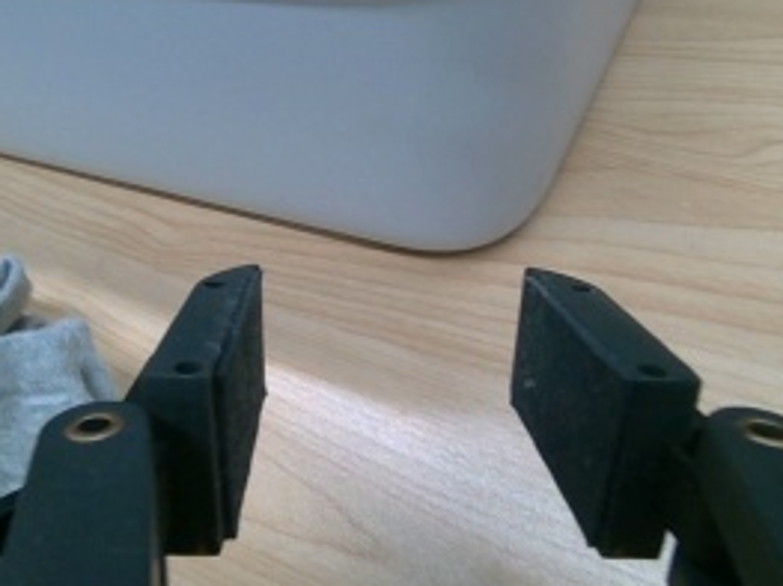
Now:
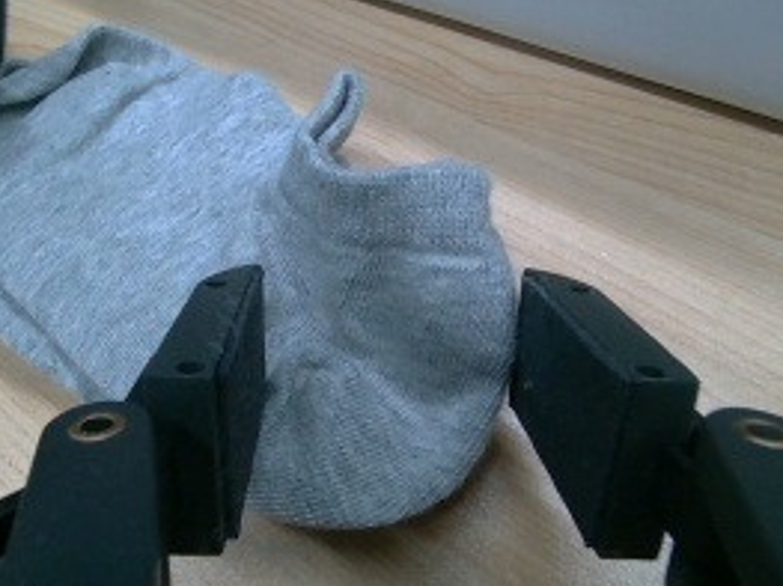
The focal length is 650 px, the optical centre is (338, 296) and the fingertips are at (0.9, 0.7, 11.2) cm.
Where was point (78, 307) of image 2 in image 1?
out of view
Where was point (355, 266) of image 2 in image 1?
out of view
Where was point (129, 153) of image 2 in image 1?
out of view
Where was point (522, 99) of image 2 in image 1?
[194, 247]
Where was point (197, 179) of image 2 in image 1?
out of view
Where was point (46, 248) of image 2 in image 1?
out of view
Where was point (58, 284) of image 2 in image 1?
out of view
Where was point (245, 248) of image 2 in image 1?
out of view
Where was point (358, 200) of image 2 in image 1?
out of view
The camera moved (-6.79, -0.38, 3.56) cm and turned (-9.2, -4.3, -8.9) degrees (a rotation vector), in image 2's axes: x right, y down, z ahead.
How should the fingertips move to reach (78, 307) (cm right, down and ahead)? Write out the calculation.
Same point in image 1: out of view, so can't triangulate
Estimated depth ~ 12.3 cm
Right of the camera = (x - centre x) * depth / focal length = (78 - 338) * 12.3 / 650 = -4.9 cm
Down from the camera = (y - centre y) * depth / focal length = (307 - 296) * 12.3 / 650 = 0.2 cm
Offset = (right, down, depth) - fingertips = (-4.9, 0.2, 12.3) - (0.9, 0.7, 11.2) = (-5.8, -0.5, 1.1) cm
Between the fingers? no
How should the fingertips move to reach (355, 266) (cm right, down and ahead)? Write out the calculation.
Same point in image 1: out of view, so can't triangulate
Estimated depth ~ 9.8 cm
Right of the camera = (x - centre x) * depth / focal length = (355 - 338) * 9.8 / 650 = 0.3 cm
Down from the camera = (y - centre y) * depth / focal length = (266 - 296) * 9.8 / 650 = -0.5 cm
Offset = (right, down, depth) - fingertips = (0.3, -0.5, 9.8) - (0.9, 0.7, 11.2) = (-0.6, -1.2, -1.4) cm
Between the fingers? maybe
